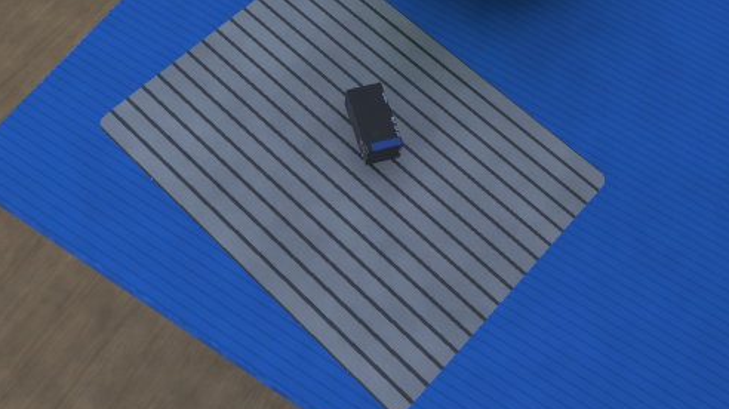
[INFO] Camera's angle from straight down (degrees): 23 degrees
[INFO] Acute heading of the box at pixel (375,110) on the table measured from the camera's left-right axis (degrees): 73 degrees
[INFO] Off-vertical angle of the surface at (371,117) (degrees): 90 degrees
